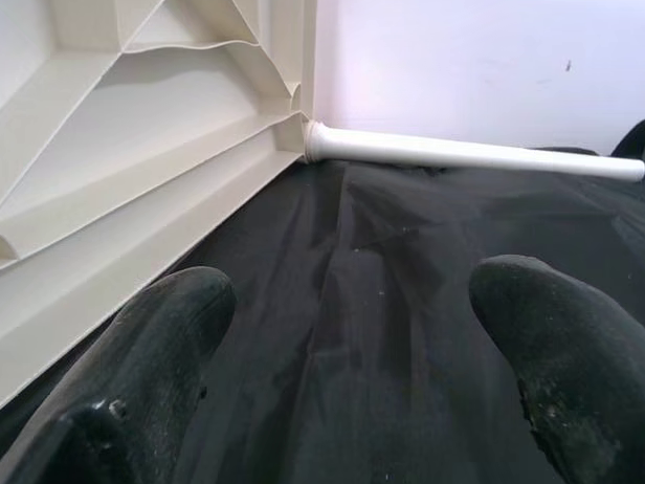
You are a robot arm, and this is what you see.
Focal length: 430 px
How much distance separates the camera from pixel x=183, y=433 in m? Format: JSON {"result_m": 0.076}
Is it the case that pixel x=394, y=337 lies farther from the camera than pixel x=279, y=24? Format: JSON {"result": false}
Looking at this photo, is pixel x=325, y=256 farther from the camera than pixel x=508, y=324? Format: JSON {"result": true}
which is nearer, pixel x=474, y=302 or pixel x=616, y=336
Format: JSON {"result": "pixel x=616, y=336"}
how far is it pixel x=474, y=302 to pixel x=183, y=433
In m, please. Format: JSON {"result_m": 0.068}
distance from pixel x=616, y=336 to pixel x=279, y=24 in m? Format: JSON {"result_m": 0.485}
